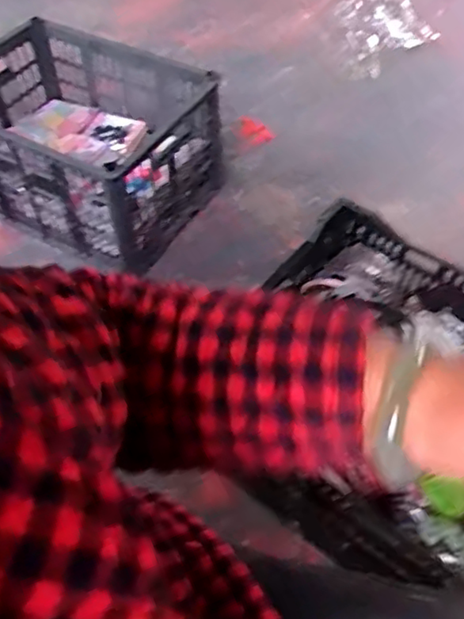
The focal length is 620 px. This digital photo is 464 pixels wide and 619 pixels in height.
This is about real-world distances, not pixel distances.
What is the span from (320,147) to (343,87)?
0.866 feet

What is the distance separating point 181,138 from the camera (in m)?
1.12

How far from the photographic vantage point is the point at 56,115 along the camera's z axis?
1402 mm

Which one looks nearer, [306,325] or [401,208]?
[306,325]

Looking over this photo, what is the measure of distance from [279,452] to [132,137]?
3.627 ft

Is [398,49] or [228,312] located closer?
[228,312]

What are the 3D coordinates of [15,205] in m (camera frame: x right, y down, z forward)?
(-0.456, -0.218, 1.290)

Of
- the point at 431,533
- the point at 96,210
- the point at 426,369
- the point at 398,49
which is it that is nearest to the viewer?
the point at 426,369

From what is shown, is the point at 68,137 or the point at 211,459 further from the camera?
the point at 68,137

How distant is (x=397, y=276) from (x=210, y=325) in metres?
0.67

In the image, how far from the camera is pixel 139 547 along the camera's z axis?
21.5 cm

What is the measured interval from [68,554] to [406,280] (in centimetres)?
83.7

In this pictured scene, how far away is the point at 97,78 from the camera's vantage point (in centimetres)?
133.0

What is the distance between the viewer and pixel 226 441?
13.53 inches

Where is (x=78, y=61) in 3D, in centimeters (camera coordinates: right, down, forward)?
(-34.4, -55.5, 135.2)

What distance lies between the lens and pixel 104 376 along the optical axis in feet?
1.01

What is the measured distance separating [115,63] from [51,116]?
0.22 metres

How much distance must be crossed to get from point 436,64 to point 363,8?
34.6 centimetres

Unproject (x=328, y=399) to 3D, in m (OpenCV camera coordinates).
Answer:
(0.047, 0.043, 0.309)

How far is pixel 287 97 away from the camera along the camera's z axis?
1724 mm

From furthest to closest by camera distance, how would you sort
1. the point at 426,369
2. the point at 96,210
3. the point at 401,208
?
1. the point at 401,208
2. the point at 96,210
3. the point at 426,369

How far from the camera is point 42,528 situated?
0.625 ft

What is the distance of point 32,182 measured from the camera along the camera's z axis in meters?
1.19
